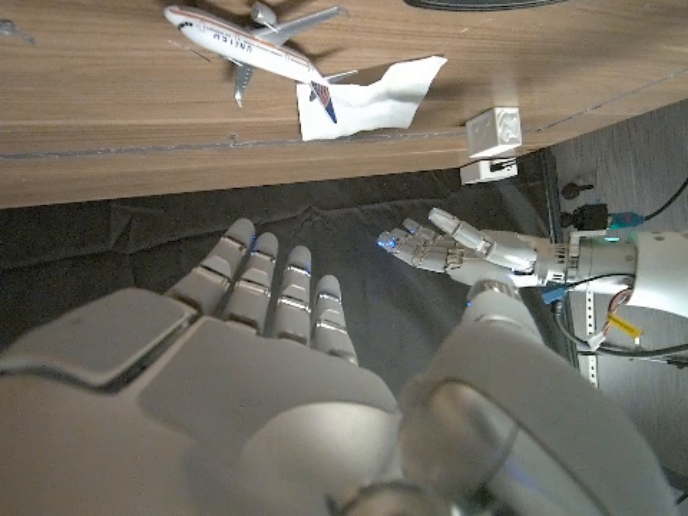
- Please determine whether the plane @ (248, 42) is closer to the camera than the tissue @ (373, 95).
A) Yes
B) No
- A
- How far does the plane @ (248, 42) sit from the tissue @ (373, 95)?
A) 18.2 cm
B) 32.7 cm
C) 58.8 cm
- A
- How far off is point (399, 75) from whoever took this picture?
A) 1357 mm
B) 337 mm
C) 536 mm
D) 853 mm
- B
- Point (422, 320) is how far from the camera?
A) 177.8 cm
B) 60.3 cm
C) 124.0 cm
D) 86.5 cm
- D
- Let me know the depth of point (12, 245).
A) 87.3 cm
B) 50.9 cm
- B
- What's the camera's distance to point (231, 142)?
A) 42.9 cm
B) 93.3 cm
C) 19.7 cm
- A
